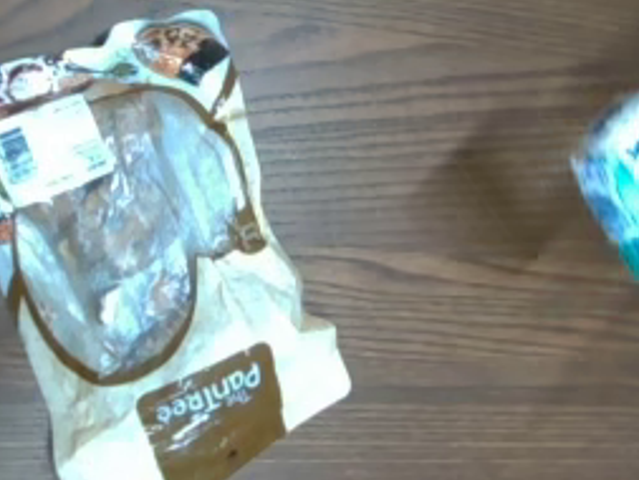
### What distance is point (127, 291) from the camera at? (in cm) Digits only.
37.4

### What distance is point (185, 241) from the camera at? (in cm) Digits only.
38.4

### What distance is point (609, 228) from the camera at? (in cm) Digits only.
40.9

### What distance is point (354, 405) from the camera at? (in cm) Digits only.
44.7

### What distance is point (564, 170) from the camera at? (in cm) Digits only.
50.2

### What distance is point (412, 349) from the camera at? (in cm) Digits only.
46.1

